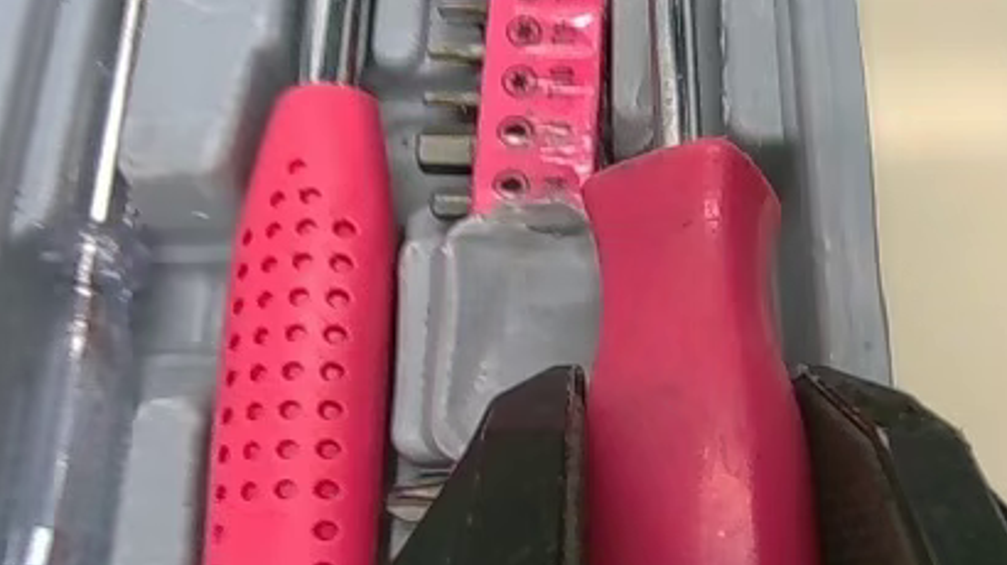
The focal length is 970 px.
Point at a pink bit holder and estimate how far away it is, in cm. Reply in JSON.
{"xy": [551, 82], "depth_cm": 13.0}
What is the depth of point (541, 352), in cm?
11.7
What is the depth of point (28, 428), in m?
0.120
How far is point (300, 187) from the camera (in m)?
0.123
